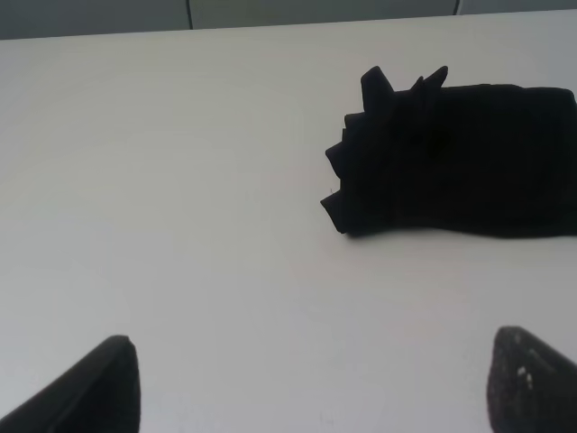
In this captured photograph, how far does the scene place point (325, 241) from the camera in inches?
18.39

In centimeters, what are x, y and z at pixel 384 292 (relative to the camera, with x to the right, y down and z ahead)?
(7.2, 5.8, 43.7)

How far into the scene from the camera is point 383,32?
0.670 meters

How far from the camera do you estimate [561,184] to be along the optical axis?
474mm

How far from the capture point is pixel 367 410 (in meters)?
0.376

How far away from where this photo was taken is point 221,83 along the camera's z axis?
594 millimetres

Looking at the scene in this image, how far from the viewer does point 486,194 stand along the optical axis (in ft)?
1.562

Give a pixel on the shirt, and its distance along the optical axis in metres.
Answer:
[451, 162], 0.486 metres

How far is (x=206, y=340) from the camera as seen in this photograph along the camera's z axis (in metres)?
0.404

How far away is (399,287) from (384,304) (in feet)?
0.071

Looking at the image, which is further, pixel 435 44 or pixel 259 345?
pixel 435 44

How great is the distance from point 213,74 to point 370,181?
0.245 meters

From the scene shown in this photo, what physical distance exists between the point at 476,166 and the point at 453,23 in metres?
0.287

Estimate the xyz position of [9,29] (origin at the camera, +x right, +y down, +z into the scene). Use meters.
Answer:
(-0.357, -0.240, 0.693)

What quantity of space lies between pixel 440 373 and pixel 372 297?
7.5 cm

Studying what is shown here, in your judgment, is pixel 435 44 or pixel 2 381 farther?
pixel 435 44

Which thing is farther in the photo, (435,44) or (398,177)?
(435,44)

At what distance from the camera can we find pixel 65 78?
1.921ft
